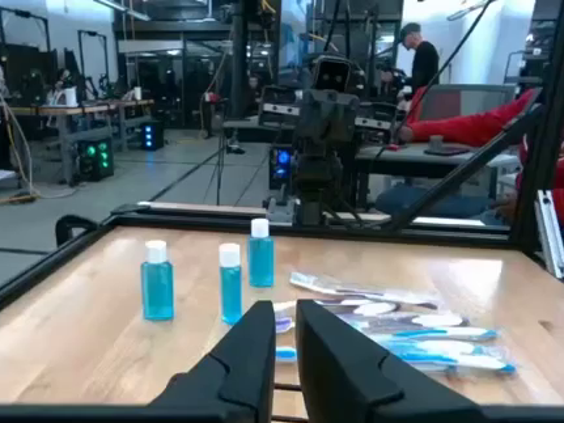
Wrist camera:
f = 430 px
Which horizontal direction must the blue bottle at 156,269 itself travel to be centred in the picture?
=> right
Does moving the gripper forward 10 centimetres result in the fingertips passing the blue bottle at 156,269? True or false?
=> false
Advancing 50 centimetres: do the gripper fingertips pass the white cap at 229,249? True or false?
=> true
